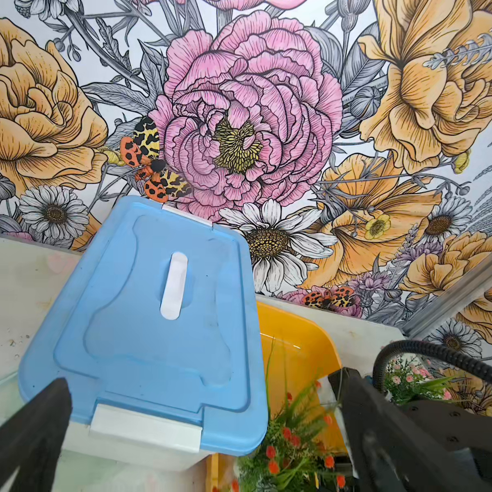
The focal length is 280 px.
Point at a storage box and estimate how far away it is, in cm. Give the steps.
Pixel: (149, 333)
Edge pixels: (54, 303), (264, 382)
Size in the image = sqrt((264 - 54)**2 + (382 - 303)**2) = 224 px
True size ~ 23.5 cm
Depth = focal length * true size / size in the image = 280 * 23.5 / 224 = 29.4 cm
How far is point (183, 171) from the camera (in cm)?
52.8
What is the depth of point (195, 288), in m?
0.371
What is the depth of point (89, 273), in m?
0.324
